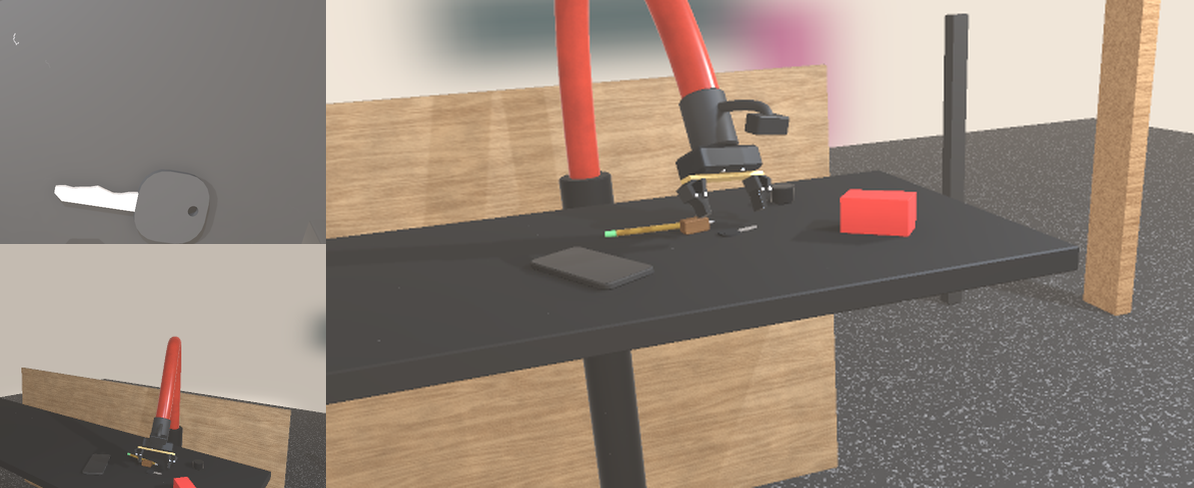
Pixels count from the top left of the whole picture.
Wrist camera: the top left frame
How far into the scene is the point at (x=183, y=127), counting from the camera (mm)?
Somewhere near 133 millimeters.
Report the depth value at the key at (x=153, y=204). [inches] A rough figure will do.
It's about 5 inches away.
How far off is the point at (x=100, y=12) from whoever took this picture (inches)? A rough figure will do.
5 inches or so.
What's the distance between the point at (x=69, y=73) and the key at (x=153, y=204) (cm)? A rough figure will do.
About 6 centimeters, straight-line.
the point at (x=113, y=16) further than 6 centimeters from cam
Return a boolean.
True
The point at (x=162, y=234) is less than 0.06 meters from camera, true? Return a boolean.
False
